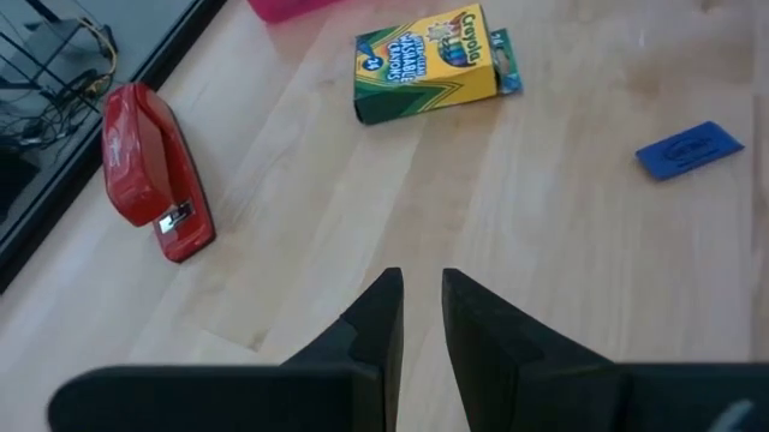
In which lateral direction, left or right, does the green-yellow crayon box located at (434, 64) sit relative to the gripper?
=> The side of the gripper that the green-yellow crayon box is on is the right.
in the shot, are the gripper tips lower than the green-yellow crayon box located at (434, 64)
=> Yes.
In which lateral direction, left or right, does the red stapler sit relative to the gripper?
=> The side of the gripper that the red stapler is on is the left.
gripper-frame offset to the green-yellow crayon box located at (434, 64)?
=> The fingertips will meet the green-yellow crayon box located at (434, 64) after a gripper-frame move of 21 mm right, 65 mm up and 192 mm forward.
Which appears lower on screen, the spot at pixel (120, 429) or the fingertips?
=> In the 2D image, the spot at pixel (120, 429) appears lower than the fingertips.
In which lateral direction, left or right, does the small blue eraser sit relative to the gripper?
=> The side of the gripper that the small blue eraser is on is the right.
